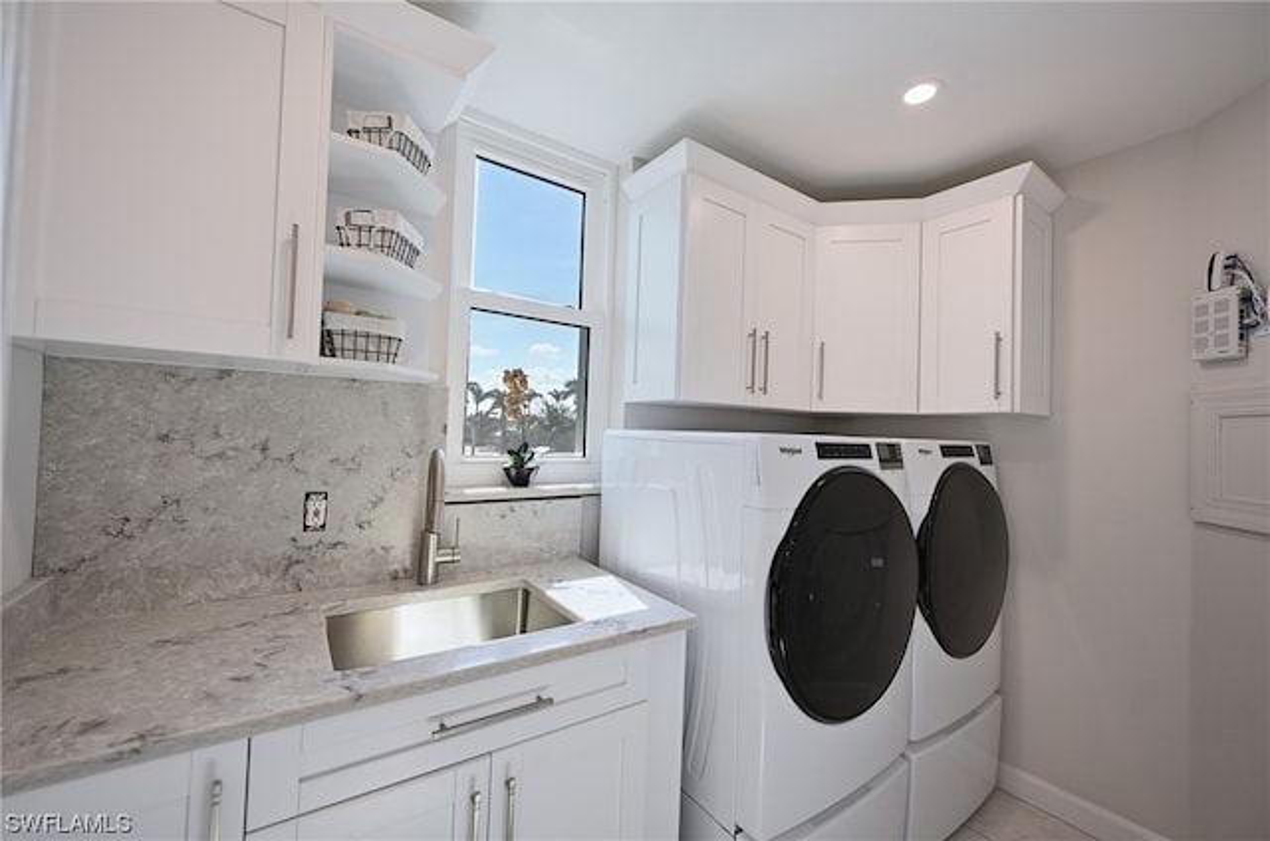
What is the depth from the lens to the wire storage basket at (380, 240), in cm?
123.7
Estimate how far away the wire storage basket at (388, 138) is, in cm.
123.8
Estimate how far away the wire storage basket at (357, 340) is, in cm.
120.8
